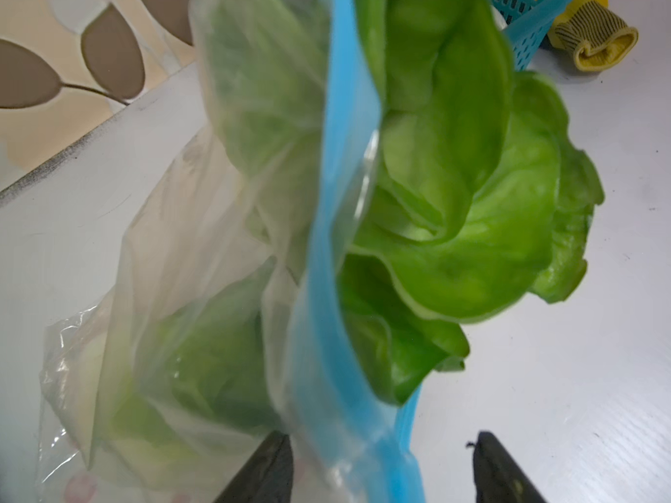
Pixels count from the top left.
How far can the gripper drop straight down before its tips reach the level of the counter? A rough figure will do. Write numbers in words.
Six inches.
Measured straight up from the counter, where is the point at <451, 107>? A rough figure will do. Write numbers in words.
Eight inches.
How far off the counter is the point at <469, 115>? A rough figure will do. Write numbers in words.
Eight inches.
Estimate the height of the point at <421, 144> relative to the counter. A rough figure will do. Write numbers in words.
Eight inches.
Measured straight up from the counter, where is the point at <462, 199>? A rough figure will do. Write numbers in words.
Seven inches.
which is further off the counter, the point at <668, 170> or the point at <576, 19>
The point at <576, 19>.
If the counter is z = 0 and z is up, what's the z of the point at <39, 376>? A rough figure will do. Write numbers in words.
Zero inches.
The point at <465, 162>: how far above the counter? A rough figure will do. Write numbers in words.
Eight inches.
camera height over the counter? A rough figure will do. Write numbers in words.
Ten inches.
